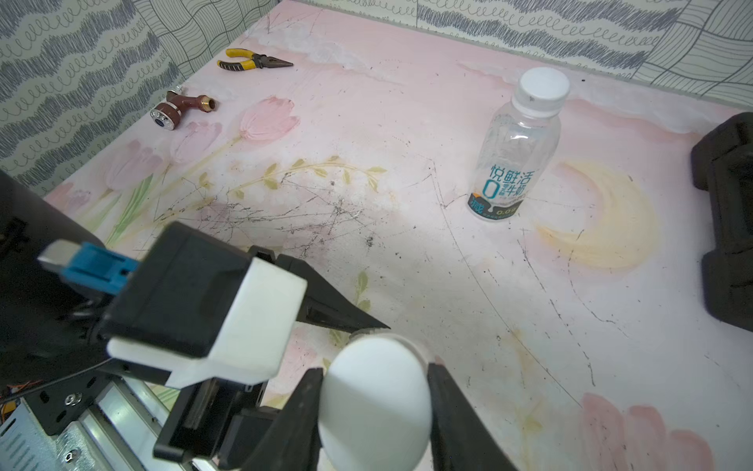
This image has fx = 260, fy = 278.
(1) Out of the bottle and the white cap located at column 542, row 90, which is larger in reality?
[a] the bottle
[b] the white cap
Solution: [a]
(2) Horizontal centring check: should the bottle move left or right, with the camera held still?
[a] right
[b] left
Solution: [b]
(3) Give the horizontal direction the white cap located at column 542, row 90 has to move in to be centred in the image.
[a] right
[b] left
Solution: [b]
